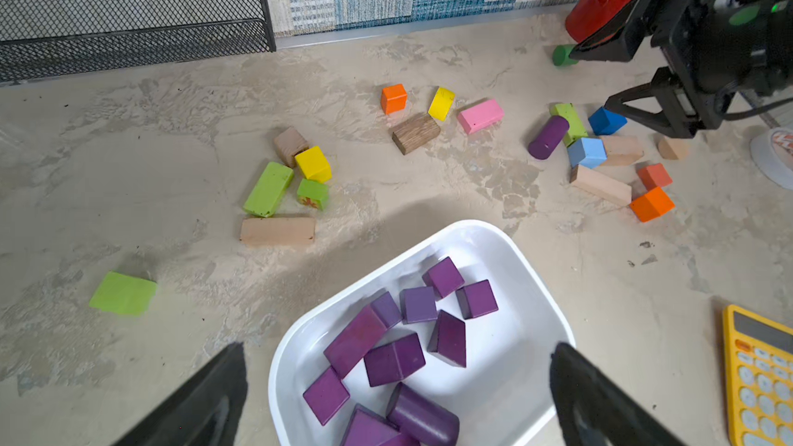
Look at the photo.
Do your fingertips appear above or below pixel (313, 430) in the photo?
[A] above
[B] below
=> [A] above
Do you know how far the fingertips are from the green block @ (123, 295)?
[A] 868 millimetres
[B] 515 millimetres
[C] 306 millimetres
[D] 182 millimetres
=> [C] 306 millimetres
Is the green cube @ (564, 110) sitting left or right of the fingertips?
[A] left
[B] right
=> [B] right
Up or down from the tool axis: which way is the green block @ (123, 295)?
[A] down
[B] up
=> [A] down
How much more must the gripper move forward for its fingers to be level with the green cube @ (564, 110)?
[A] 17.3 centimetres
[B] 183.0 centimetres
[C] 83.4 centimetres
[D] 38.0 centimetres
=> [D] 38.0 centimetres
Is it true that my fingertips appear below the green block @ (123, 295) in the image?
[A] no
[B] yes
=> [B] yes
